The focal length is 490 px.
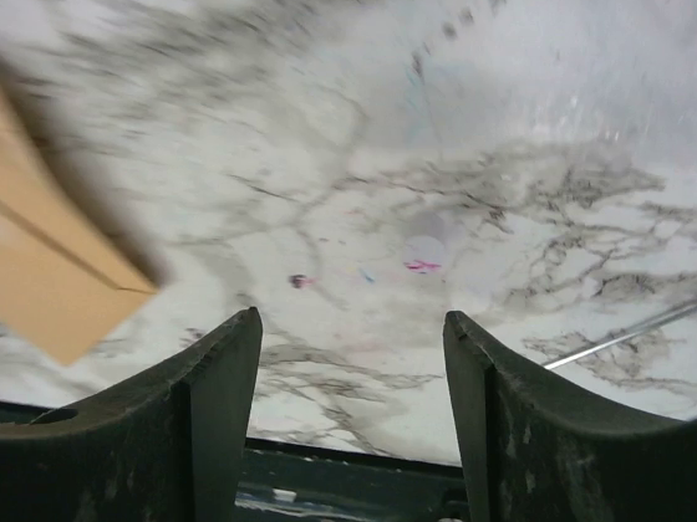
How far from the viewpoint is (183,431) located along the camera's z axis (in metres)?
0.090

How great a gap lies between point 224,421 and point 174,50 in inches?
6.10

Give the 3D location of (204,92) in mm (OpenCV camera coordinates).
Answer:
(-60, -71, 206)

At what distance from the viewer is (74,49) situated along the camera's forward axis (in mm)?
206

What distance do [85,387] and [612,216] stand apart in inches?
13.41

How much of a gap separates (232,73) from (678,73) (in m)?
0.170

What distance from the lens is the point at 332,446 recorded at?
32.9cm

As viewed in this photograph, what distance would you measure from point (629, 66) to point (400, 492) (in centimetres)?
30.0

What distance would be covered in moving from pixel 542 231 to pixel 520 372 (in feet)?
0.447

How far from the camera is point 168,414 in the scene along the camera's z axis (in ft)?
0.275

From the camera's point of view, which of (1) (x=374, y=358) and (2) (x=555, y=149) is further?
(1) (x=374, y=358)

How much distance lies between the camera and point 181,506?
88 mm

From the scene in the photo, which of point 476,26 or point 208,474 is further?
point 476,26

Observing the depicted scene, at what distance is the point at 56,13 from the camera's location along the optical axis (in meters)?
0.199

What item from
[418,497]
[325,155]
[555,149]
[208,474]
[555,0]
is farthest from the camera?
[418,497]

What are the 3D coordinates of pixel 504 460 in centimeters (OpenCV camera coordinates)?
(2.6, 3.3, 8.0)

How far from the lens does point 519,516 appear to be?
0.241ft

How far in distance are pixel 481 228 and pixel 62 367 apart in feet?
0.946

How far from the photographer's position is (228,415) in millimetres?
116

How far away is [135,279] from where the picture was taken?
271 mm

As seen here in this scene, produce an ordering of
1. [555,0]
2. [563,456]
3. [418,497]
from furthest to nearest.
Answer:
[418,497], [555,0], [563,456]

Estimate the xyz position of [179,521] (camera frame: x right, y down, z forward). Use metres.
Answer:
(-0.030, 0.046, 0.088)

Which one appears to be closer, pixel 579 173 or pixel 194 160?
pixel 579 173
